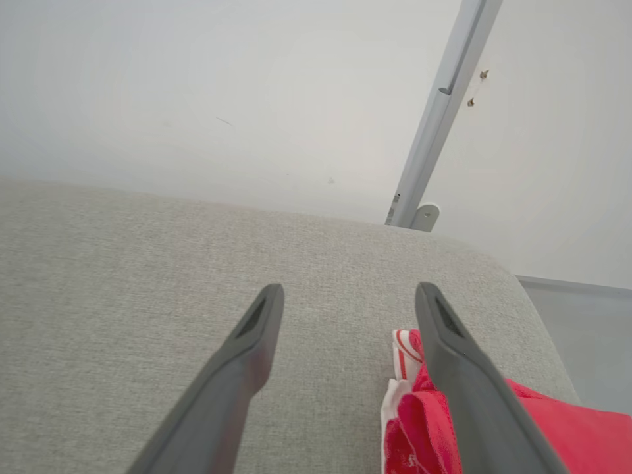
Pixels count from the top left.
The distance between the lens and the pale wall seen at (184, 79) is 0.408 metres.
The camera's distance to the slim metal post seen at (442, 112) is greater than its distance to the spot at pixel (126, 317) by 0.225 metres.
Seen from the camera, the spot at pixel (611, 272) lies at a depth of 0.763 metres.
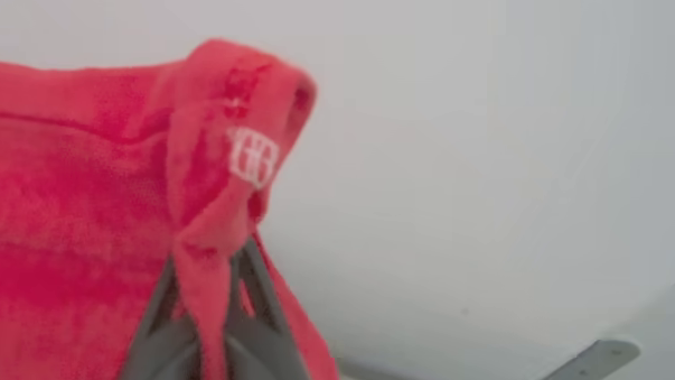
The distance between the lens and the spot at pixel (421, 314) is 0.554 metres.
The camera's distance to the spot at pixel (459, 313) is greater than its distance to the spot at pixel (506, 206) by 0.097 metres.
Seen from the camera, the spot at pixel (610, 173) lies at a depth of 0.428 metres.
